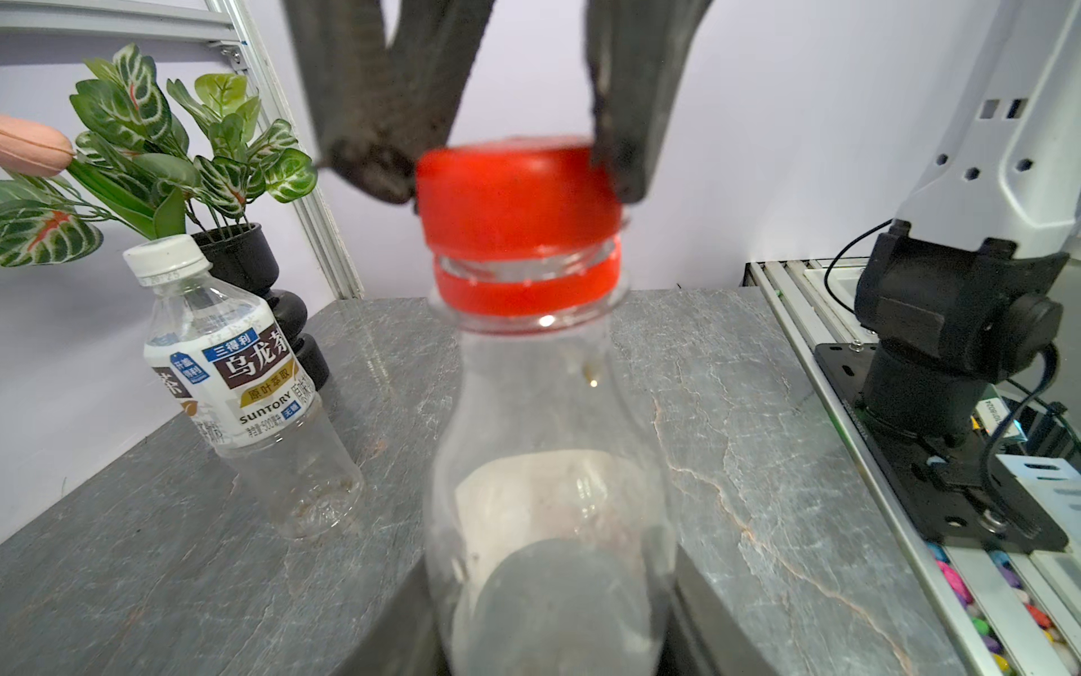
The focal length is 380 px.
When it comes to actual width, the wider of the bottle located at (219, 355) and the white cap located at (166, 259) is the bottle.
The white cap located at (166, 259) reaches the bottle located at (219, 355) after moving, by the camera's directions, 18 mm right, 48 mm down and 12 mm forward.
